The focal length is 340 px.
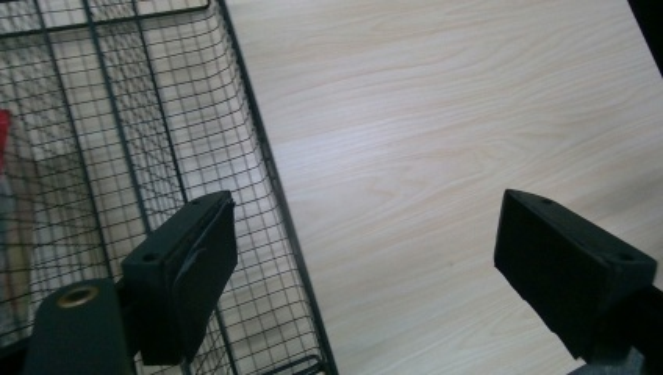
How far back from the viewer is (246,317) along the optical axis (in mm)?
305

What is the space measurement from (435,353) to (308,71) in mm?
311

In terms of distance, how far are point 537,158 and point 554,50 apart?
14.8 cm

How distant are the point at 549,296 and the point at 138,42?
14.68 inches

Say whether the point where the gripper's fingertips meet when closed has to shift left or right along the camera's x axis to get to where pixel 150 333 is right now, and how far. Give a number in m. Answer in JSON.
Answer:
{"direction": "left", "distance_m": 0.045}

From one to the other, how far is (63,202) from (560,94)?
54.0cm

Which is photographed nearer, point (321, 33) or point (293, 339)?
point (293, 339)

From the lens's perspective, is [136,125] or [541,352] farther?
[541,352]

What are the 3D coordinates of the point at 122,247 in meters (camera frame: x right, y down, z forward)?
(-0.179, 0.051, 0.290)

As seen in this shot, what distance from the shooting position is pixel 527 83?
0.407m

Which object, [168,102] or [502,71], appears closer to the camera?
[168,102]

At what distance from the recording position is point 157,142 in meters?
0.310

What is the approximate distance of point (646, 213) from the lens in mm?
411

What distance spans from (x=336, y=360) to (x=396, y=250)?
4.60 inches

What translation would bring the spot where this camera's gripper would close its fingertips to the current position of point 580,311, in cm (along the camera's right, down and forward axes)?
(4.1, 1.8, -4.6)

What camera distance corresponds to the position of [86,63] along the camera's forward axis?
30.7cm

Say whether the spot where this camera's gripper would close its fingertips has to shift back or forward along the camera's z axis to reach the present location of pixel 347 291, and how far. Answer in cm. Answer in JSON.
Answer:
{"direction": "forward", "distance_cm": 21.1}

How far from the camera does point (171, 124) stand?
0.315 metres

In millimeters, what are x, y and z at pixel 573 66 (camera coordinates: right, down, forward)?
(305, -154, 426)

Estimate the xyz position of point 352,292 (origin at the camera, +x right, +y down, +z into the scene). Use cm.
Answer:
(2.0, 10.1, 32.6)

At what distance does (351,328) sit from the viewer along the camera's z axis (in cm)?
32.0

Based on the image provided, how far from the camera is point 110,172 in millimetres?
297

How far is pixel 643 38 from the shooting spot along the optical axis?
0.458 m

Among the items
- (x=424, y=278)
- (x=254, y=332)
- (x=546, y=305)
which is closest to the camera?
(x=546, y=305)

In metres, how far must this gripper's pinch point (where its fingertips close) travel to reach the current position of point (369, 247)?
0.230

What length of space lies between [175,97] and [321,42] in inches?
6.22

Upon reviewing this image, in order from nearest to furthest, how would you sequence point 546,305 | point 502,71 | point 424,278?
point 546,305, point 424,278, point 502,71
